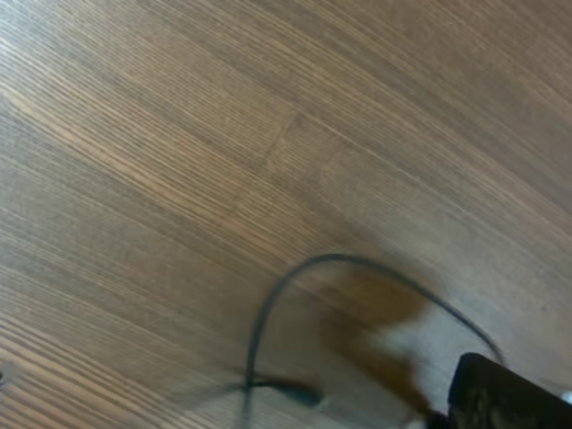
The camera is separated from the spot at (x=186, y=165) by 12.6 inches.
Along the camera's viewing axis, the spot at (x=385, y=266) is 14.7 inches out.
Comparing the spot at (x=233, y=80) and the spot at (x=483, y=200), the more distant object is the spot at (x=483, y=200).
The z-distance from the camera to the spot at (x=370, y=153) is 13.9 inches.
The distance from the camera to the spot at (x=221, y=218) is 13.2 inches.
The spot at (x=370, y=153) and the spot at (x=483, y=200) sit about 3.9 inches from each other.
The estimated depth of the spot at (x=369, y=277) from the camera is 14.7 inches.
